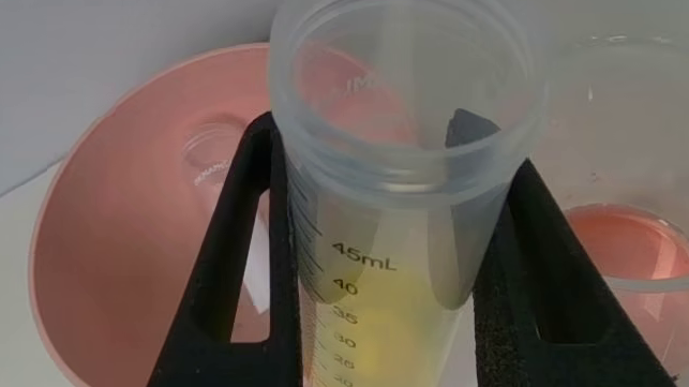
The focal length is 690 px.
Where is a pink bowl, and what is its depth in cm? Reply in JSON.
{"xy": [123, 220], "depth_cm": 29.9}
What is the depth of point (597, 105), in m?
0.226
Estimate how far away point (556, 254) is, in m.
0.091
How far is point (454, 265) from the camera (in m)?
0.101
